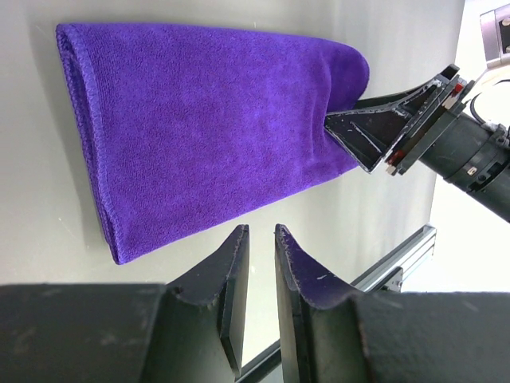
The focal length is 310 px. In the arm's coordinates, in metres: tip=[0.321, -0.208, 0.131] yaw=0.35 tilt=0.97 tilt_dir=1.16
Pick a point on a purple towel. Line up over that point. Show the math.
Purple towel: at (201, 119)
Going straight down, the gripper lands at: (164, 197)
Offset right in the picture ≈ 0.032 m
Offset up in the picture ≈ 0.052 m
Picture right, in the arm's axes = (cos(yaw), sin(yaw)) = (cos(0.35), sin(0.35)) = (0.939, 0.343)
Picture up, in the arm's axes = (-sin(yaw), cos(yaw)) = (-0.343, 0.939)
Move = offset right · picture right + offset up · picture up = 0.032 · (0.939, 0.343) + 0.052 · (-0.343, 0.939) = (0.012, 0.060) m
Goal = tip + move = (0.321, -0.208) + (0.012, 0.060) = (0.333, -0.148) m
Length of the move = √(0.012² + 0.060²) = 0.061 m
Already lined up (within 0.02 m)? 0.061 ≥ 0.02, so no
